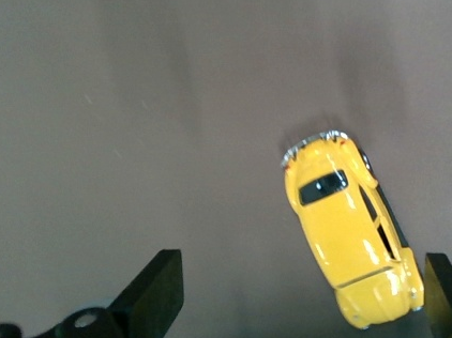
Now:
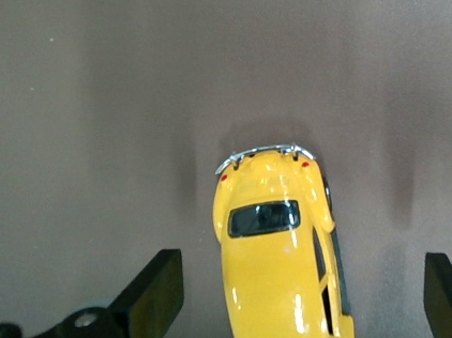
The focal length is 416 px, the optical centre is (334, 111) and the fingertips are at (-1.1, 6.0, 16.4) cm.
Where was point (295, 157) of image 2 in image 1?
[334, 140]
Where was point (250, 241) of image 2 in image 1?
[317, 205]
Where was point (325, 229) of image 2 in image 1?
[370, 186]
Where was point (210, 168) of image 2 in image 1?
[274, 163]
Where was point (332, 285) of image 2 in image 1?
[385, 224]
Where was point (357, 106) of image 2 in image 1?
[371, 90]
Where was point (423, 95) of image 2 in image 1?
[419, 68]
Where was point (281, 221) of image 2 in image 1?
[335, 187]
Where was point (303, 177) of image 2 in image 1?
[343, 152]
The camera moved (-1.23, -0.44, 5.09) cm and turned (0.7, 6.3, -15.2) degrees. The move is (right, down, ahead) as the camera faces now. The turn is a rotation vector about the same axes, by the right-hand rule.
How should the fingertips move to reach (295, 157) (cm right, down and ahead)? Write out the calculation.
Same point in image 1: (334, 140)
Lens distortion: small
Corrected for the turn = (334, 140) rotated by (-0.7, -6.3, 15.2) degrees = (280, 138)
Disparity in y = 138 - 157 = -19 px
Pixels from centre = 138 - 111 = 27 px
Depth = (focal length * move down - pixels from centre * move ahead) / disparity = (416 * (-0.44) - 27 * 5.09) / (-19) = (-183.04 - 137.43) / (-19) = -320.47 / (-19) = 16.9 cm
Right of the camera = (x - centre x) * depth / focal length = (295 - 334) * 16.9 / 416 = -1.6 cm
Down from the camera = (y - centre y) * depth / focal length = (157 - 111) * 16.9 / 416 = 1.9 cm
Offset = (right, down, depth) - fingertips = (-1.6, 1.9, 16.9) - (-1.1, 6.0, 16.4) = (-0.5, -4.1, 0.5) cm
If I closed now, would that point be between the fingertips? no
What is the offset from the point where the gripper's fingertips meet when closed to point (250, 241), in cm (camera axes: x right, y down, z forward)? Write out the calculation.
Same point in image 1: (317, 205)
Lens distortion: small
Corrected for the turn = (317, 205) rotated by (-0.7, -6.3, 15.2) degrees = (246, 198)
Disparity in y = 198 - 241 = -43 px
Pixels from centre = 198 - 111 = 87 px
Depth = (focal length * move down - pixels from centre * move ahead) / disparity = (416 * (-0.44) - 87 * 5.09) / (-43) = (-183.04 - 442.83) / (-43) = -625.87 / (-43) = 14.6 cm
Right of the camera = (x - centre x) * depth / focal length = (250 - 334) * 14.6 / 416 = -2.9 cm
Down from the camera = (y - centre y) * depth / focal length = (241 - 111) * 14.6 / 416 = 4.6 cm
Offset = (right, down, depth) - fingertips = (-2.9, 4.6, 14.6) - (-1.1, 6.0, 16.4) = (-1.8, -1.4, -1.8) cm
If I closed now, would that point be between the fingertips? maybe
